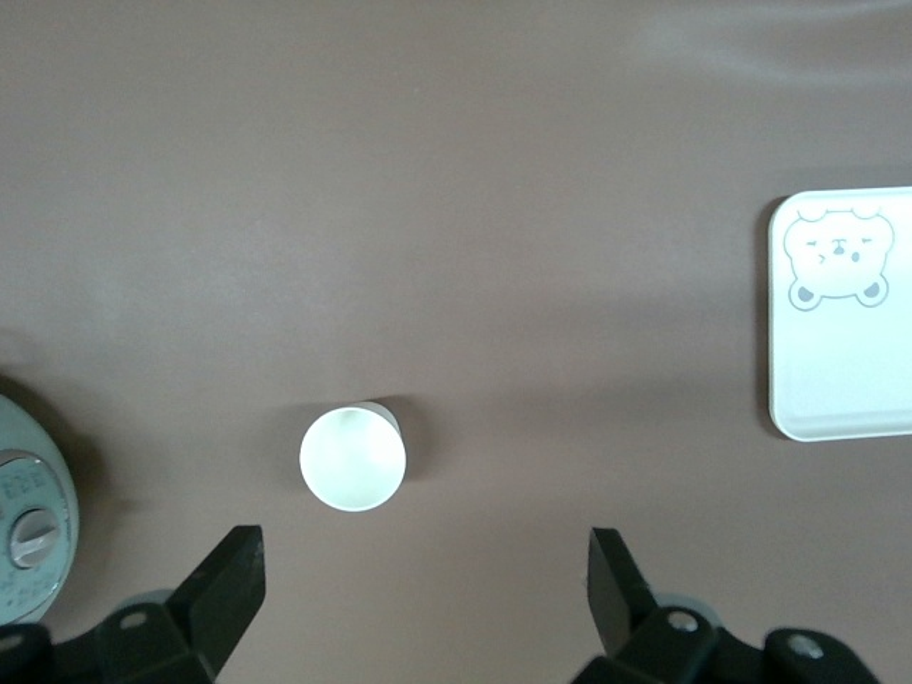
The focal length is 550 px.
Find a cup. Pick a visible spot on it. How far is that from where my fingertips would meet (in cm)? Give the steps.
Where the fingertips would meet: pixel (425, 557), depth ≈ 16.4 cm
Cup: pixel (352, 456), depth ≈ 40.6 cm
Ahead = object depth − fingertip depth = 40.6 − 16.4 = 24.2 cm
Right of the fingertips ≈ -6.9 cm
Down from the fingertips ≈ 1.7 cm
Straight-line distance = √(ahead² + right² + down²) = √(24.2² + (-6.9)² + 1.7²) = 25.2 cm
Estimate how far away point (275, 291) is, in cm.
46.9
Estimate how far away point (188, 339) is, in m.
0.468
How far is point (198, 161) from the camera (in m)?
0.457
